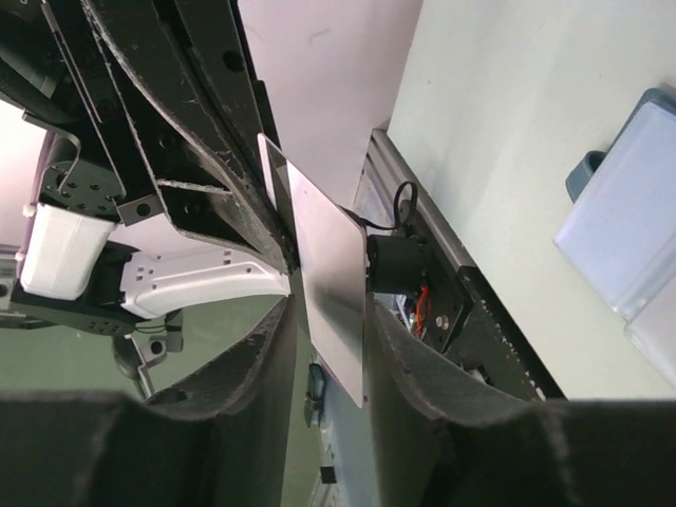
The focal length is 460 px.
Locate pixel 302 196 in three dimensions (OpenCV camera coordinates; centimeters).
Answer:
(-1.0, -1.6, 13.0)

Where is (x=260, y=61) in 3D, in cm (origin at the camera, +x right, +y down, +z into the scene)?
(-11.1, -27.2, 64.4)

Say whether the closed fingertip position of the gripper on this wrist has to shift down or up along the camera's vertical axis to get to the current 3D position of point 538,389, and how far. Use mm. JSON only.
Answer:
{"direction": "down", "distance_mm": 78}

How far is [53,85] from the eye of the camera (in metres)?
0.240

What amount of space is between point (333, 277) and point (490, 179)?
12.19 inches

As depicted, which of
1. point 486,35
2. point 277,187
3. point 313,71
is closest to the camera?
point 277,187

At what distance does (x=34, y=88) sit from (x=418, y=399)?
0.270 m

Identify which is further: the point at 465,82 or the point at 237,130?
the point at 465,82

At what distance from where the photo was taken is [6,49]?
0.217 meters

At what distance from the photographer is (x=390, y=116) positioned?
0.720 meters

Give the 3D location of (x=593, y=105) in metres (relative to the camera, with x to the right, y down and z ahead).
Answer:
(0.163, -0.095, 0.291)

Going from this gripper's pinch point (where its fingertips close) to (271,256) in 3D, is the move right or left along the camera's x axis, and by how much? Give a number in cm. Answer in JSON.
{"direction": "left", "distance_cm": 2.0}

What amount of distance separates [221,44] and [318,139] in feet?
1.859

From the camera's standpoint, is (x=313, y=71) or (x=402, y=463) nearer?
(x=402, y=463)

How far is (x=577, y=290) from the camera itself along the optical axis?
0.962 feet

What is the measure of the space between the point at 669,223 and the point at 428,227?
0.275 meters

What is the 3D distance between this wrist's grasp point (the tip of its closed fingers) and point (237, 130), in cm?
6.9

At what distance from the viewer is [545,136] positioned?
33.3 centimetres

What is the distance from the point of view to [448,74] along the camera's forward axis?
49.2 centimetres

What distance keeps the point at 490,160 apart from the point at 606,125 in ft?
0.410

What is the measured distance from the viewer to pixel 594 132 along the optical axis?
0.948ft

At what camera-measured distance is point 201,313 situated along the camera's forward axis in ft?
2.206

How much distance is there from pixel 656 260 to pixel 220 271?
36.2 cm

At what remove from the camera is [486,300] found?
15.34 inches

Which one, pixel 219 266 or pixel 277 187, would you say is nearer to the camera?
pixel 277 187

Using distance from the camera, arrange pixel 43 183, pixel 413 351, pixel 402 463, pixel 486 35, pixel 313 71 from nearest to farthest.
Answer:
1. pixel 402 463
2. pixel 413 351
3. pixel 43 183
4. pixel 486 35
5. pixel 313 71

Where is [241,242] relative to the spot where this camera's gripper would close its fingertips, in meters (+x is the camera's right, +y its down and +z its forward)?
(-0.035, -0.021, 0.026)
